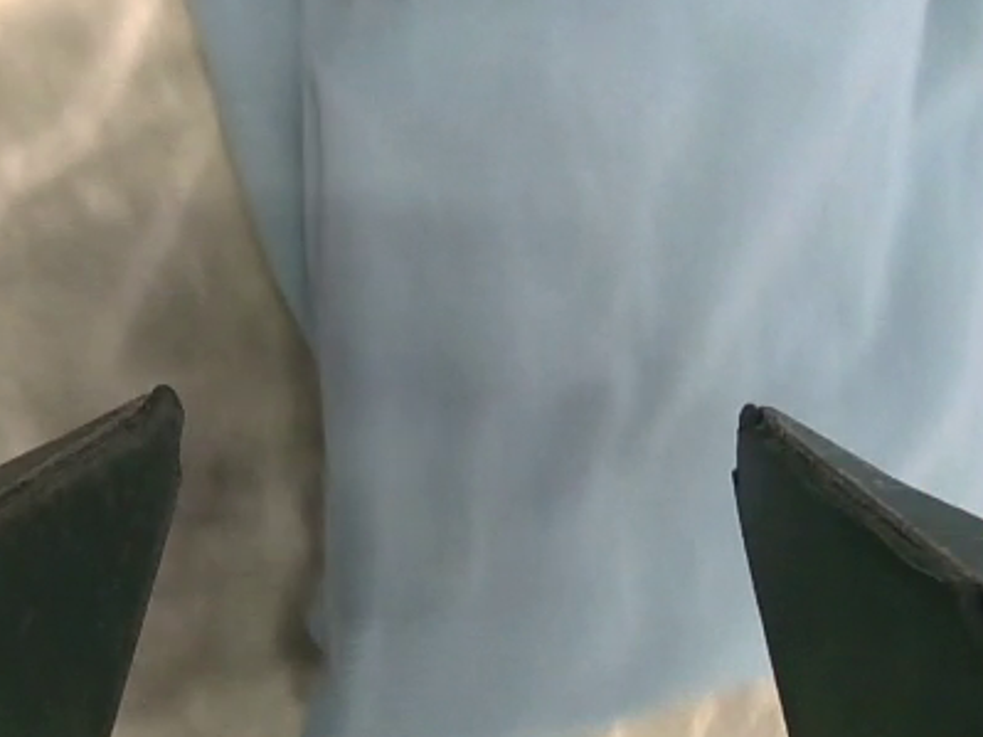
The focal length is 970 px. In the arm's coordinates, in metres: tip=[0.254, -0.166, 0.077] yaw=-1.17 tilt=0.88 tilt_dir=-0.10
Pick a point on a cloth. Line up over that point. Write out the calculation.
Cloth: pixel (676, 80)
Where the gripper would land: (320, 356)
Gap right in the picture ≈ 0.081 m
Gap up in the picture ≈ 0.059 m
Picture right, in the arm's axes = (cos(yaw), sin(yaw)) = (cos(-1.17), sin(-1.17)) = (0.390, -0.921)
Picture up, in the arm's axes = (-sin(yaw), cos(yaw)) = (0.921, 0.390)
Move = gap right × picture right + gap up × picture up = 0.081 × (0.390, -0.921) + 0.059 × (0.921, 0.390) = (0.086, -0.052) m
Target = tip + move = (0.254, -0.166) + (0.086, -0.052) = (0.340, -0.218) m
Length of the move = √(0.086² + (-0.052)²) = 0.100 m
Lined up already (within 0.02 m)? 0.100 ≥ 0.02, so no
